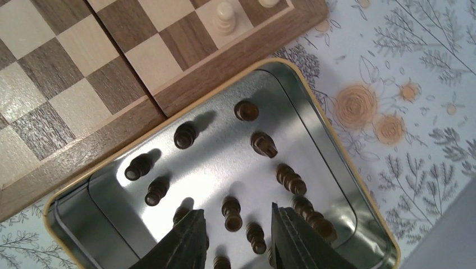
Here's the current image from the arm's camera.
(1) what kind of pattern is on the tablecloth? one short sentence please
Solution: it has a floral and leafy print on a pale background.
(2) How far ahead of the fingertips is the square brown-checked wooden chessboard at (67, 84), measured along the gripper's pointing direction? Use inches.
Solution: 3.4
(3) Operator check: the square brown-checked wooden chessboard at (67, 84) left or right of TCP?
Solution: left
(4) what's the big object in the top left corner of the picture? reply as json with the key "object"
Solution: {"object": "chessboard"}
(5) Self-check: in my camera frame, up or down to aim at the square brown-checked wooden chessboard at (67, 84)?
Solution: up
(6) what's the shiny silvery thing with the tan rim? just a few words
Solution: a metal tray
